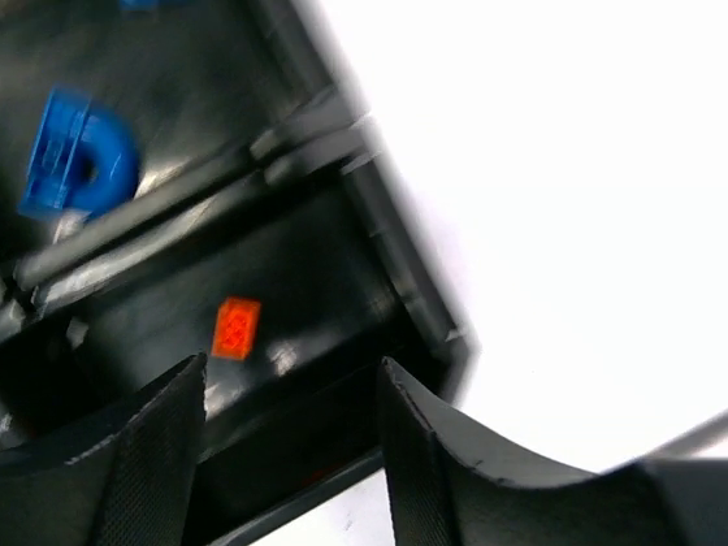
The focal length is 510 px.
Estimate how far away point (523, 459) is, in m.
0.077
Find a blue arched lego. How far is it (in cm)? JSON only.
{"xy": [85, 152], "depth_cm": 21.8}
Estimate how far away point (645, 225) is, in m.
0.275
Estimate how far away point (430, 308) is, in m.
0.228
